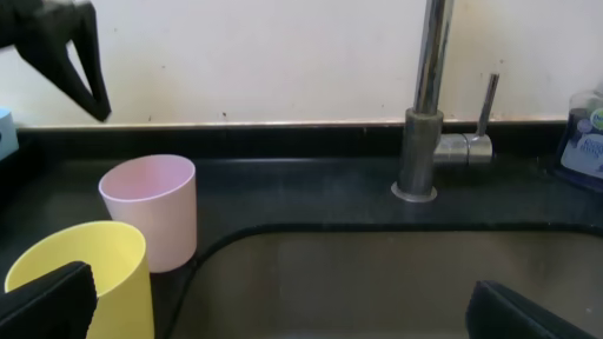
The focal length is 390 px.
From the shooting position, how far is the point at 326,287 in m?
0.381

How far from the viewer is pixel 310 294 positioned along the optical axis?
0.373m

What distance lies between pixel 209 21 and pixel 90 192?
0.246 m

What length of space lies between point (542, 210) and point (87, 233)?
0.424 meters

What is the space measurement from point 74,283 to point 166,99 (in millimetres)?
430

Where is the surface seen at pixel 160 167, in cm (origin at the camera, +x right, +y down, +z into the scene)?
(-12.6, -0.2, 33.9)

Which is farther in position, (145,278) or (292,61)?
(292,61)

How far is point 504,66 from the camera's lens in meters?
0.477

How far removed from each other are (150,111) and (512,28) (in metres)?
0.454

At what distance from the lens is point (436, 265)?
1.301 ft

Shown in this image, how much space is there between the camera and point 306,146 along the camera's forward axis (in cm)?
49.9

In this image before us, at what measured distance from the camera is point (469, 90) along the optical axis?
48.9cm

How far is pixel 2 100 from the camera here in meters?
0.479

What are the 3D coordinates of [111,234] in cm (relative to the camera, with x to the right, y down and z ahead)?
(-13.2, 4.5, 26.1)

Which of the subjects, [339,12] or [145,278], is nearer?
[145,278]

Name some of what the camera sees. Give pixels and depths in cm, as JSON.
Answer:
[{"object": "faucet", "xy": [424, 95], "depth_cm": 38.9}, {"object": "pink cup", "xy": [150, 224], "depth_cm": 29.6}]

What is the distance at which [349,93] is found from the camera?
48.2cm

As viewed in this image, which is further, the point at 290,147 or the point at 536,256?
the point at 290,147
